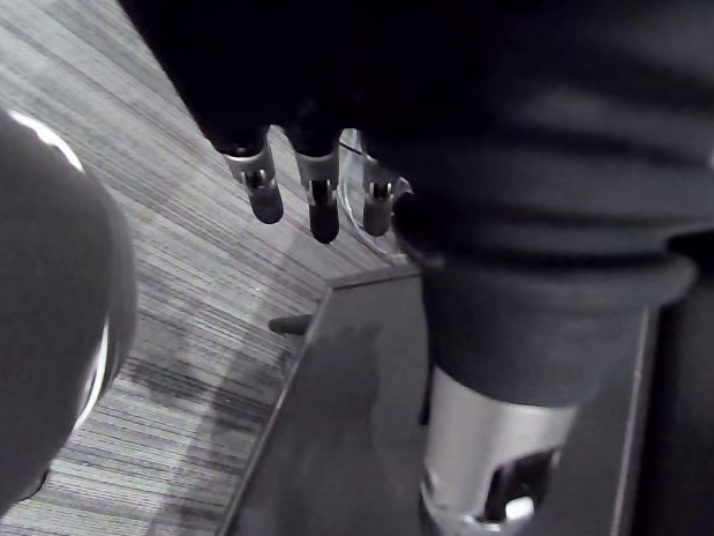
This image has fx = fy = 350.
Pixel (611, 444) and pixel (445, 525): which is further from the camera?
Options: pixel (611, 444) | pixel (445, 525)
pixel (611, 444)

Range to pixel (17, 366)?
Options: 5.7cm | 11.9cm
11.9cm

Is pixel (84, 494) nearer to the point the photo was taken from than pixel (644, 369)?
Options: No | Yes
No

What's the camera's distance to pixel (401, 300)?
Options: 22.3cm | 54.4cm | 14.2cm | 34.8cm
34.8cm

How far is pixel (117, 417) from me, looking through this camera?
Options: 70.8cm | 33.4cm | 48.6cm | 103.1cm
48.6cm

